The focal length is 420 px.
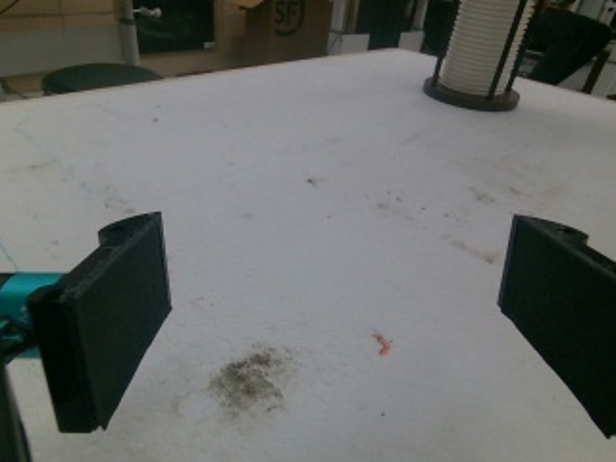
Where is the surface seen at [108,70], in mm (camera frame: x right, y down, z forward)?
(-574, -463, 1181)

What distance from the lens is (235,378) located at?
0.149m

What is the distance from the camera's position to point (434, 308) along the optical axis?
19.0cm

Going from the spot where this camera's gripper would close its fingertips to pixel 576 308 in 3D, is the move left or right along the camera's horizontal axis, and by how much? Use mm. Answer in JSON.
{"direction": "right", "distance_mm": 44}

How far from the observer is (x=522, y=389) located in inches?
6.24

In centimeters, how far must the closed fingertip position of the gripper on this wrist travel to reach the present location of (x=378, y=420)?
6.5

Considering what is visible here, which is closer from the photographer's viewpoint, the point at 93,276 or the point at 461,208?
the point at 93,276

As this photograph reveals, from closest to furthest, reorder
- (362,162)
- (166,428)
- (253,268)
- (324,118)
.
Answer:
1. (166,428)
2. (253,268)
3. (362,162)
4. (324,118)

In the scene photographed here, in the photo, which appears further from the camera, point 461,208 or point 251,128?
point 251,128

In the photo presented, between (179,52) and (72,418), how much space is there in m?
2.860

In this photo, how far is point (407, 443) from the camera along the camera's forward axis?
136 millimetres

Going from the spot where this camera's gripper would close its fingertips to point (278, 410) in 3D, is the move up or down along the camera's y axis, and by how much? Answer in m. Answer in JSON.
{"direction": "down", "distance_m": 0.053}

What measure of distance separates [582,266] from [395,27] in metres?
2.382

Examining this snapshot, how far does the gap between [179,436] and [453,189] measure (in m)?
0.235

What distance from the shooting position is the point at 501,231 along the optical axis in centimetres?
25.2

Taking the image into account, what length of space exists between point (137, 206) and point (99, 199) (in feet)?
0.078

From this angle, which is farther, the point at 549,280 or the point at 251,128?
the point at 251,128

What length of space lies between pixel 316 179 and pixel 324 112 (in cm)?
14.2

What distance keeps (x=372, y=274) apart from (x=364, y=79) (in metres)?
0.381

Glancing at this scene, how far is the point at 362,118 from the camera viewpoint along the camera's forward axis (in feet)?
1.303

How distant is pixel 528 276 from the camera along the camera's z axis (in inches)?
3.69

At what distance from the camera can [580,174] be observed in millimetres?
341

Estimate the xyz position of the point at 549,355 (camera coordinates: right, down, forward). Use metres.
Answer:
(0.049, 0.025, 0.086)

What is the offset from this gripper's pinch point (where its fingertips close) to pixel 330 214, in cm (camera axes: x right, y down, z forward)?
(0.7, -1.7, 13.5)

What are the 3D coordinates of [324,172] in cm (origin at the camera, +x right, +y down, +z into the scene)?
(1.1, -4.1, 29.3)

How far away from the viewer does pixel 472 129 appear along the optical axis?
0.404 metres

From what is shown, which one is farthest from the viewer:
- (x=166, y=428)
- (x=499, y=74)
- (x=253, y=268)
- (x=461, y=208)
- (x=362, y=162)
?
(x=499, y=74)
